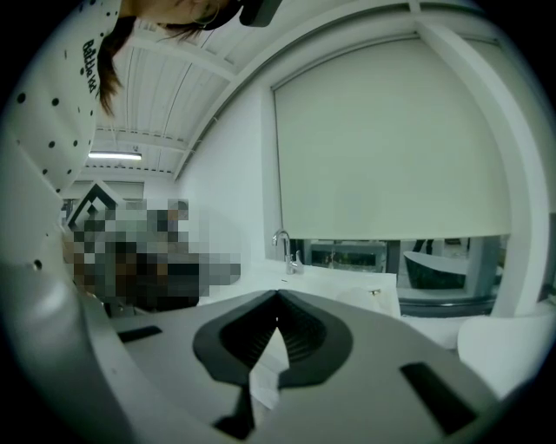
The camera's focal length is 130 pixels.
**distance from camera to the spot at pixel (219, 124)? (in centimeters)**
It's 145.7 cm away.

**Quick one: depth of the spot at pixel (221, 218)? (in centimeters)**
The spot at pixel (221, 218) sits about 132.6 cm away.

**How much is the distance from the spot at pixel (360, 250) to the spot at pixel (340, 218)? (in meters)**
Best guess: 0.683 m.

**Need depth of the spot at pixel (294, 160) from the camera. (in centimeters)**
The depth is 94.5 cm.

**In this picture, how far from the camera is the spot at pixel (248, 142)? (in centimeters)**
Its depth is about 102.4 cm.

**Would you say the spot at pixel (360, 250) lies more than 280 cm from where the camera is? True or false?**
false

